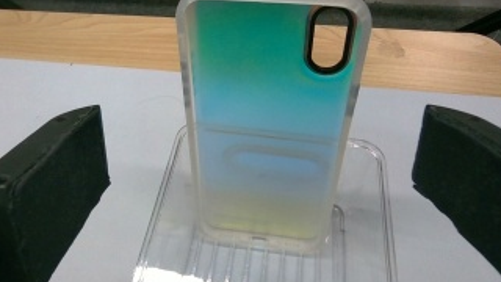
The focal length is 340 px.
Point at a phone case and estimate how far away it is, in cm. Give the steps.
Pixel: (270, 102)
Edges: (186, 115), (349, 122)
Size in pixels = √((349 - 186)² + (122 - 115)²) = 163 px
Actual size ≈ 7.5 cm
Depth = focal length · actual size / size in pixels = 340 · 7.5 / 163 = 15.6 cm
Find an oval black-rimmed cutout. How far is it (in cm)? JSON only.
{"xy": [326, 69], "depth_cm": 14.1}
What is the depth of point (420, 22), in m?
1.26
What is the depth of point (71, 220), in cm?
7.0
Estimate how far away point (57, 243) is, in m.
0.07
